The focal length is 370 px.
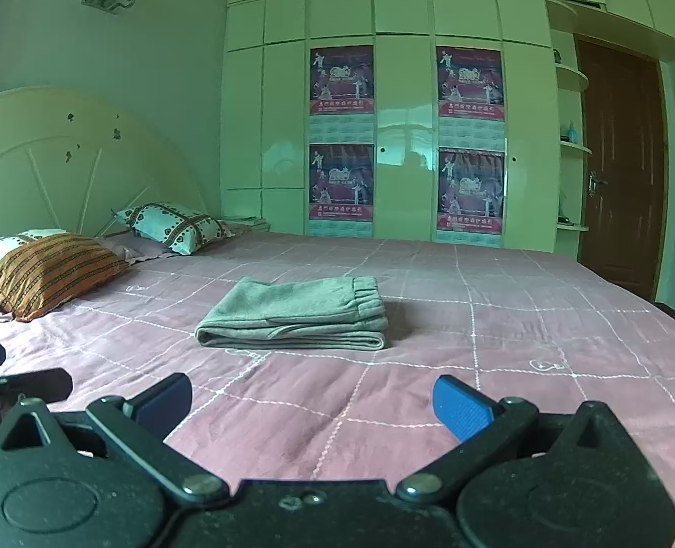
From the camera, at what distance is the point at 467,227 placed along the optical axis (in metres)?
1.952

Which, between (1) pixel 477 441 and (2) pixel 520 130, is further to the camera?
(2) pixel 520 130

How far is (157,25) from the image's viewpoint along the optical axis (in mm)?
1391

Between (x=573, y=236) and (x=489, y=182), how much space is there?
0.769 metres

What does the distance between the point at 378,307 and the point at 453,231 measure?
1.547m

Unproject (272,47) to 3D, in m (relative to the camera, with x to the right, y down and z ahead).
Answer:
(-0.374, -1.396, 1.963)

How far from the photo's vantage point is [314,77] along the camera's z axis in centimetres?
195.8

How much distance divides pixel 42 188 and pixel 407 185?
68.33 inches

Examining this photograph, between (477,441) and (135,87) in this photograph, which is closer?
(477,441)

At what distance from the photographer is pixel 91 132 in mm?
1146

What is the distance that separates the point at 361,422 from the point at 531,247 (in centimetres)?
189.8

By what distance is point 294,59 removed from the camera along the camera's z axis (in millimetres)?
1957

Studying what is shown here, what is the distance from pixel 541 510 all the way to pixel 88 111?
5.260 ft

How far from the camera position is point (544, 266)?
42.75 inches

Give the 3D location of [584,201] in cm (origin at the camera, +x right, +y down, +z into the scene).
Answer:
(167.7, -50.1, 208.9)

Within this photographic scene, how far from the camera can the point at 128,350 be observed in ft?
1.584

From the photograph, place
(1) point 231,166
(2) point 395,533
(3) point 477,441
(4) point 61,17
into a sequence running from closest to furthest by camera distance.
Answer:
(2) point 395,533, (3) point 477,441, (4) point 61,17, (1) point 231,166

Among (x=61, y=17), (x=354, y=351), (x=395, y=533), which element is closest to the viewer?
(x=395, y=533)

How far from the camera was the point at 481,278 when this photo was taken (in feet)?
2.999

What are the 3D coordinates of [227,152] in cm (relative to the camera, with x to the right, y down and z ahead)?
(-67.6, -76.6, 218.5)

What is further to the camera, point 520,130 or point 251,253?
point 520,130

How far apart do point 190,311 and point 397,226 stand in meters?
1.545

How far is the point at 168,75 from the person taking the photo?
1.572 metres
